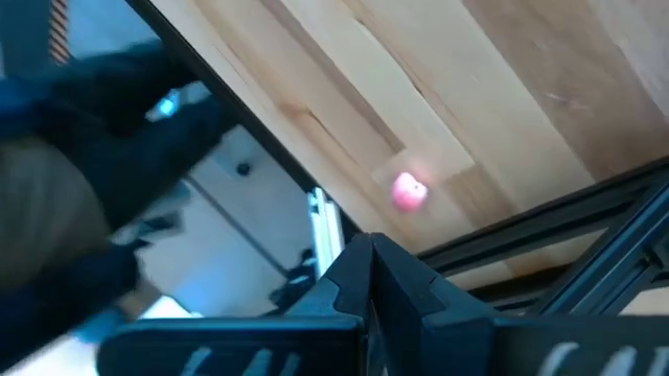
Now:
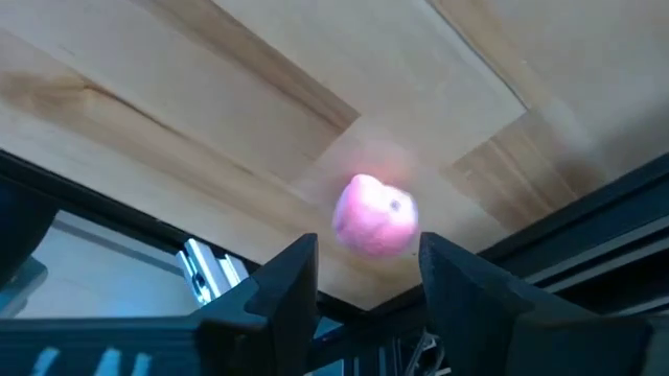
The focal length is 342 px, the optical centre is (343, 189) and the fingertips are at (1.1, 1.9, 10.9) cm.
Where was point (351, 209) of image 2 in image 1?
[394, 186]
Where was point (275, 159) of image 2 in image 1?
[368, 157]
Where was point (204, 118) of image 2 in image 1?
[345, 134]
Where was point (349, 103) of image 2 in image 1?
[402, 141]
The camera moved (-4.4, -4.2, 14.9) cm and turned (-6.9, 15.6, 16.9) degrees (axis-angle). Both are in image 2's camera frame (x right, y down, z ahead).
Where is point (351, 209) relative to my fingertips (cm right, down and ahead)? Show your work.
In image 1: (394, 186)
Lens distortion: small
Corrected for the turn = (394, 186) rotated by (6.9, -15.6, -16.9) degrees = (292, 144)
Parallax in y = 144 − 209 = -65 px
Pixels from centre = 144 − 189 = -45 px
Depth = (focal length × move down − pixels from centre × move ahead) / parallax = (342 × (-4.2) − (-45) × 14.9) / (-65) = (-1436.4 − (-670.5)) / (-65) = -765.9 / (-65) = 11.8 cm
Right of the camera = (x − centre x) × depth / focal length = (351 − 343) × 11.8 / 342 = 0.3 cm
Down from the camera = (y − centre y) × depth / focal length = (209 − 189) × 11.8 / 342 = 0.7 cm
From the fingertips = (right, down, depth) − fingertips = (0.3, 0.7, 11.8) − (1.1, 1.9, 10.9) = (-0.8, -1.2, 0.9) cm
Between the fingers? maybe
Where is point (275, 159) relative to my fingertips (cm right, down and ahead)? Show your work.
In image 1: (368, 157)
Lens distortion: small
Corrected for the turn = (368, 157) rotated by (6.9, -15.6, -16.9) degrees = (258, 122)
Parallax in y = 122 − 159 = -37 px
Pixels from centre = 122 − 189 = -67 px
Depth = (focal length × move down − pixels from centre × move ahead) / parallax = (342 × (-4.2) − (-67) × 14.9) / (-37) = (-1436.4 − (-998.3)) / (-37) = -438.1 / (-37) = 11.8 cm
Right of the camera = (x − centre x) × depth / focal length = (275 − 343) × 11.8 / 342 = -2.3 cm
Down from the camera = (y − centre y) × depth / focal length = (159 − 189) × 11.8 / 342 = -1.0 cm
From the fingertips = (right, down, depth) − fingertips = (-2.3, -1.0, 11.8) − (1.1, 1.9, 10.9) = (-3.4, -2.9, 0.9) cm
Between the fingers? no
